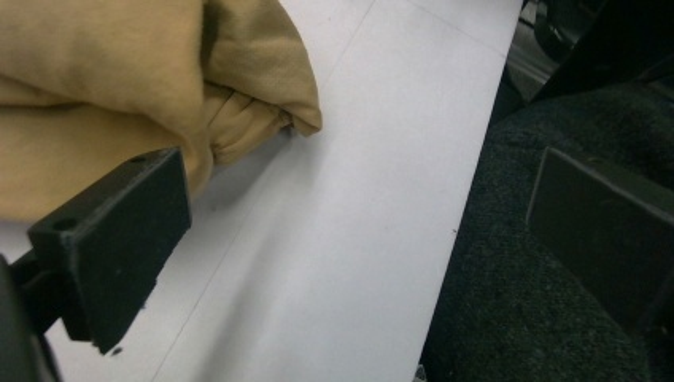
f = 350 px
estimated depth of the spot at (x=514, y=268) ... 19.9 centimetres
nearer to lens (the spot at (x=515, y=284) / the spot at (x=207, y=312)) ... The spot at (x=207, y=312)
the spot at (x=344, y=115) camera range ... 21.1 centimetres
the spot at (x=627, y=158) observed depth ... 24.9 centimetres
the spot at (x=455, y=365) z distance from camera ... 18.4 centimetres
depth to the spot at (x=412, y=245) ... 19.2 centimetres
